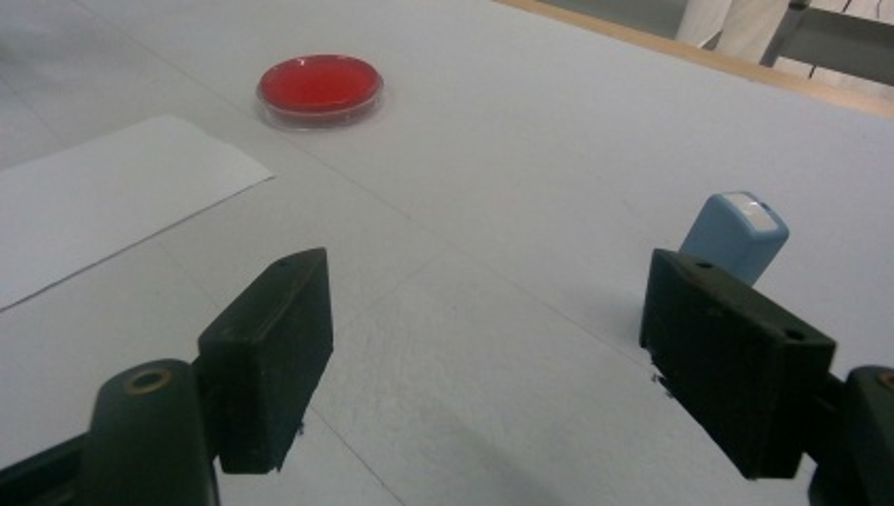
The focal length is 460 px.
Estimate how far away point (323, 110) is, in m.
0.27
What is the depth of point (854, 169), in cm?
26.7
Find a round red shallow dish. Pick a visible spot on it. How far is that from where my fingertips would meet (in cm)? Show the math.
Where the fingertips would meet: pixel (482, 287), depth ≈ 11.2 cm
Round red shallow dish: pixel (321, 89), depth ≈ 28.9 cm
Ahead = object depth − fingertip depth = 28.9 − 11.2 = 17.7 cm
Right of the fingertips ≈ -8.7 cm
Down from the fingertips ≈ -11.2 cm
Distance = √(ahead² + right² + down²) = √(17.7² + (-8.7)² + (-11.2)²) = 22.7 cm
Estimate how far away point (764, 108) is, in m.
0.32
